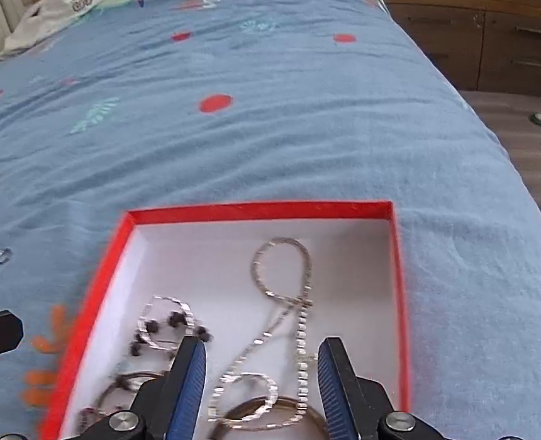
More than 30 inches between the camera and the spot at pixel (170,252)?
No
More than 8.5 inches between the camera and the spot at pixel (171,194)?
Yes
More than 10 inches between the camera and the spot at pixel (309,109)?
Yes
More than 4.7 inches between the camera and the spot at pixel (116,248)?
Yes
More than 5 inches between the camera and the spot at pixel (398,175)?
Yes
